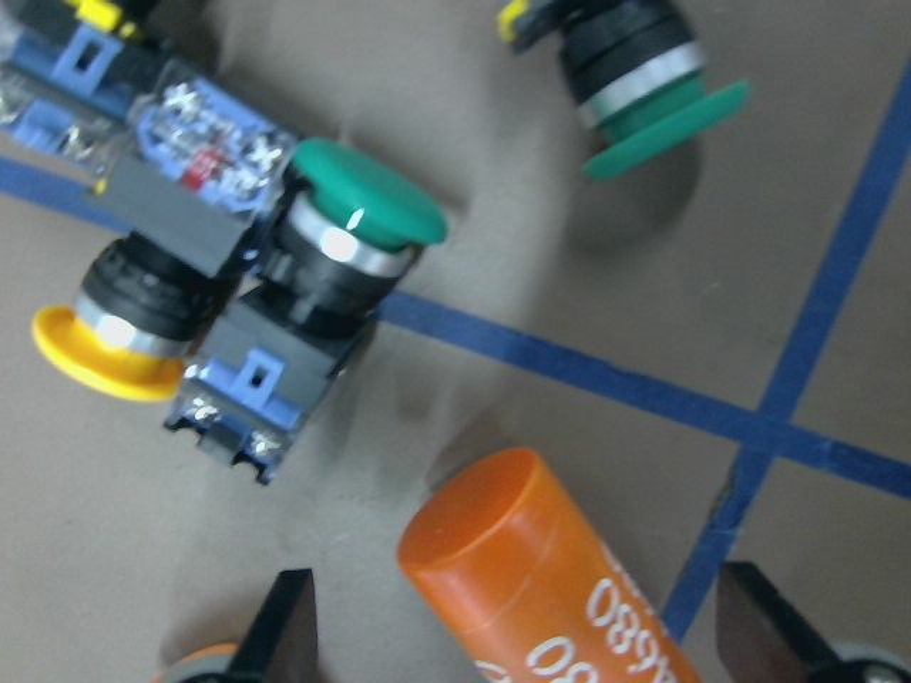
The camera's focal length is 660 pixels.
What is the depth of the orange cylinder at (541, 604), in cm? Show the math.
True span ≈ 4.3 cm
Opposite edges: (473, 656), (609, 554)
Apparent span = √((609 - 473)² + (656 - 554)²) = 170 px
Depth = focal length · true span / apparent span = 660 · 4.3 / 170 = 16.7 cm
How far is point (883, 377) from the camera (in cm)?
18.1
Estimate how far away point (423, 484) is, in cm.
19.6
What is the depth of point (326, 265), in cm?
14.7
